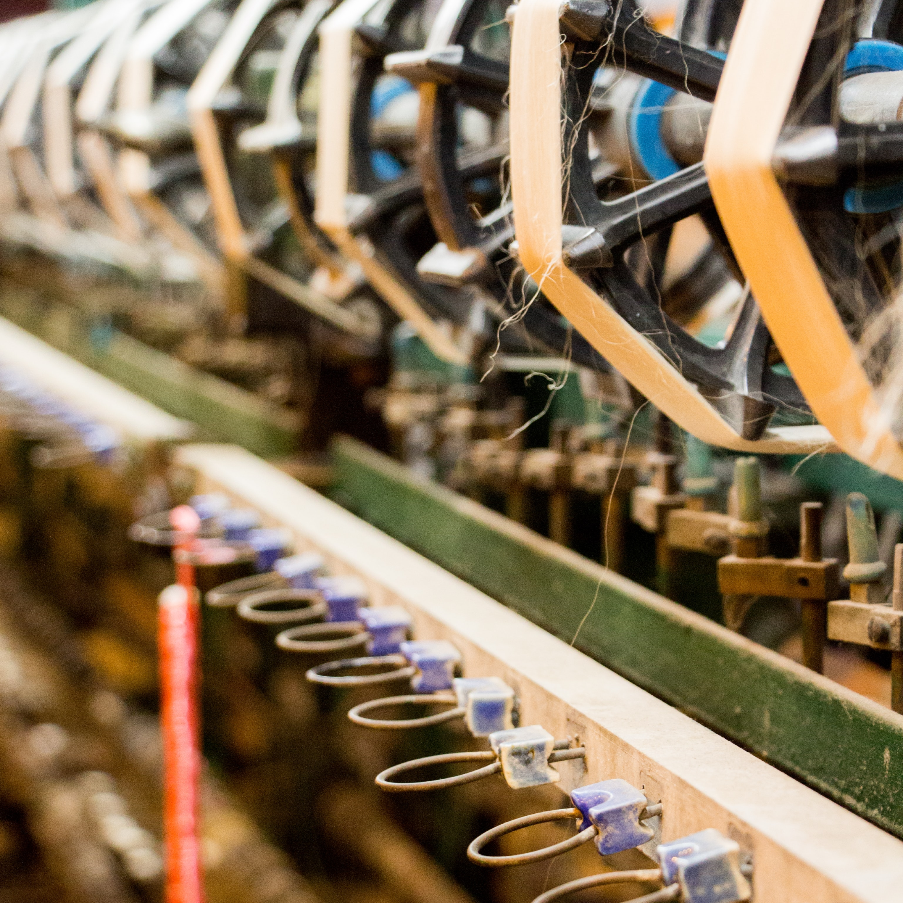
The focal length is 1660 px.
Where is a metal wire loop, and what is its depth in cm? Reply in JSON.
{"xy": [539, 820], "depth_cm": 55.4}
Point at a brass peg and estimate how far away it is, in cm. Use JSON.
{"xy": [863, 552], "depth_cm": 64.2}
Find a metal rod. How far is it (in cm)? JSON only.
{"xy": [812, 605], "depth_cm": 69.5}
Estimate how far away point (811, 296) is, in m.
0.515
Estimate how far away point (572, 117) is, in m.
0.591
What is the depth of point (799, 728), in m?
0.655
